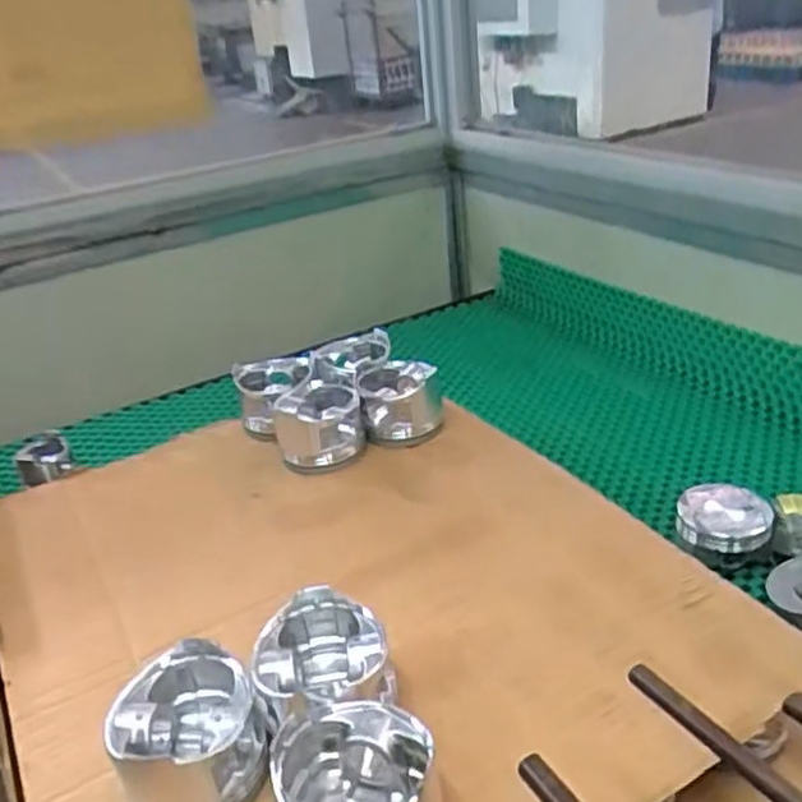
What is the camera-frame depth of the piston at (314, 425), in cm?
76.3
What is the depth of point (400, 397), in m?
0.766
